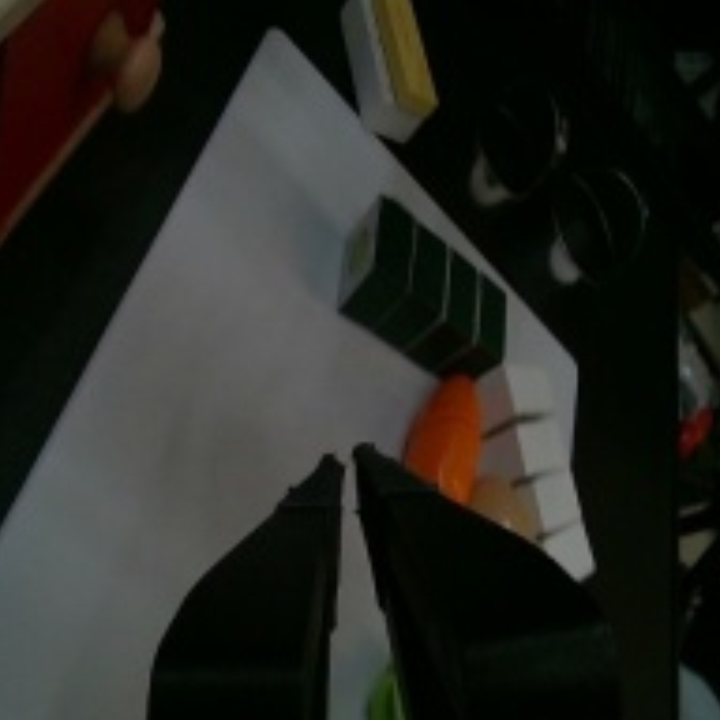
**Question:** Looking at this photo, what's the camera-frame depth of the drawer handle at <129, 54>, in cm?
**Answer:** Around 21.5 cm

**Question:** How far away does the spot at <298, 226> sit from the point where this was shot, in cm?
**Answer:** Around 32.0 cm

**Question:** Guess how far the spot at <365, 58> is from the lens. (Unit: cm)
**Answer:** Around 37.5 cm

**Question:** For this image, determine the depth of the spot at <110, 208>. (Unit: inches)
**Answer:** Around 10.4 in

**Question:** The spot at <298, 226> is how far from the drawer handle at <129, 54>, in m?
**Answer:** Around 0.121 m

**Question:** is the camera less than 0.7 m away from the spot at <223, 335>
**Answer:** Yes

